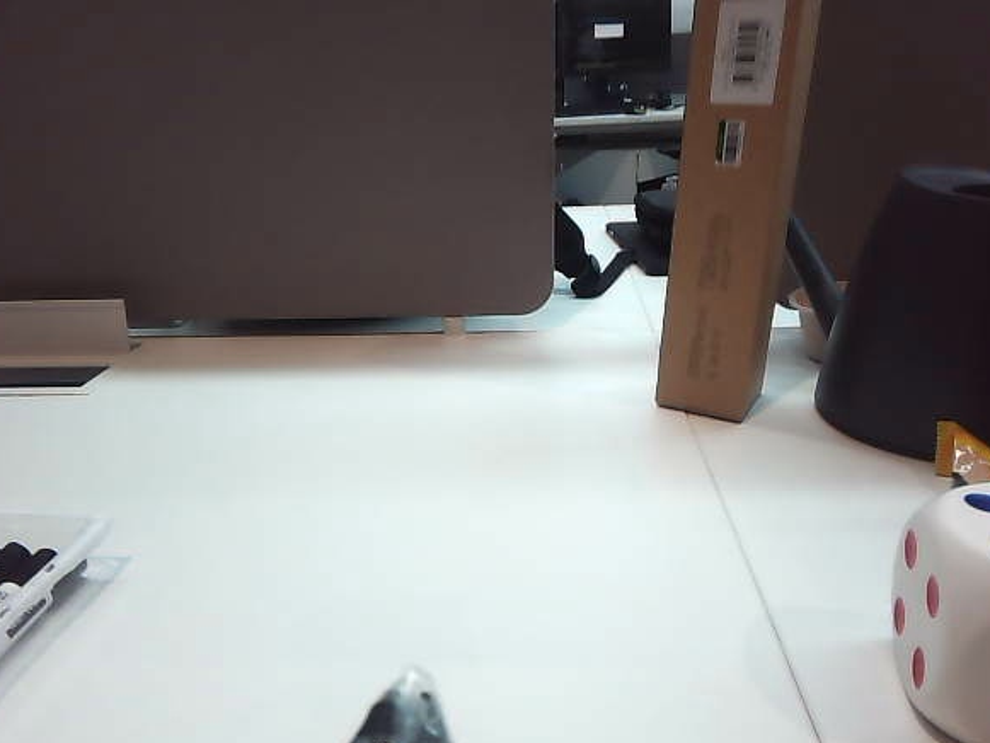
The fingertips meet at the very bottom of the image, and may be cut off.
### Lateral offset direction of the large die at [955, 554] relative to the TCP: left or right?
right

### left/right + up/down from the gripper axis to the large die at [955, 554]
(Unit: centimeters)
right: 18.0 centimeters, then down: 11.4 centimeters

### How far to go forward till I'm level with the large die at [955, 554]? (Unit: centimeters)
15.6 centimeters

